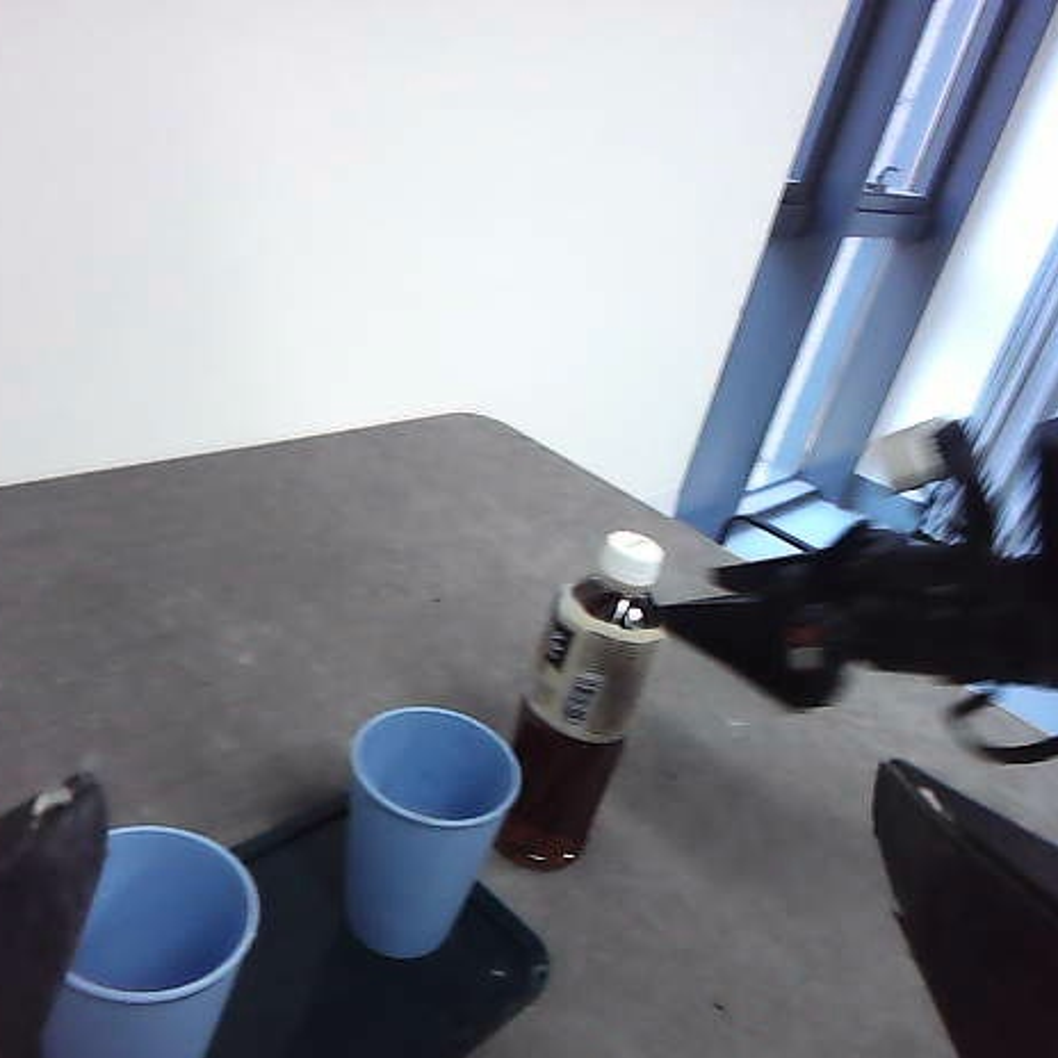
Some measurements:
What's the minimum gripper opening that fits around the dark tea bottle at x=578, y=728? Round it. About 6 cm.
From this vantage point, how far off is the dark tea bottle at x=578, y=728? Round it. About 58 cm.
